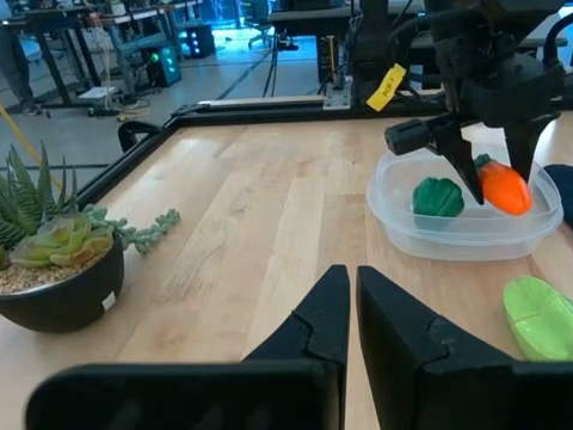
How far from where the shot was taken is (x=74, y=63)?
172.56 inches

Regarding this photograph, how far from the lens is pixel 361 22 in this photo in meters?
0.607

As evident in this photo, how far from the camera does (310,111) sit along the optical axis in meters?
0.723

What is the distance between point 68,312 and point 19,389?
58mm

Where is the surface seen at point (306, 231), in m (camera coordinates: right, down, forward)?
(0.022, 0.017, 0.414)

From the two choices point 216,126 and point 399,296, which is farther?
point 216,126

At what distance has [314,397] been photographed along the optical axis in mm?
36

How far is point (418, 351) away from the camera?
0.196 feet

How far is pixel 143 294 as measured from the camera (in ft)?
1.176

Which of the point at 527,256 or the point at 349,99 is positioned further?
the point at 349,99

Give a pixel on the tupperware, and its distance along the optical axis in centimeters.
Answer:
[468,231], 31.4 centimeters

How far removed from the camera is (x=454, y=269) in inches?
13.04

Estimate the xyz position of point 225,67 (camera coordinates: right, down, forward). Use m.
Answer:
(-0.790, -1.923, 5.130)

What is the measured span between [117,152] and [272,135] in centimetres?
298.6

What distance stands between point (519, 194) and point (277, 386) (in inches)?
14.17

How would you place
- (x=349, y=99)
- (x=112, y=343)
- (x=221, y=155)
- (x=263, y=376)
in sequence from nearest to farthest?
(x=263, y=376)
(x=112, y=343)
(x=221, y=155)
(x=349, y=99)

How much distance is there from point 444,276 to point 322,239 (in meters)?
0.126

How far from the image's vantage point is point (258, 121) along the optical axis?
744mm
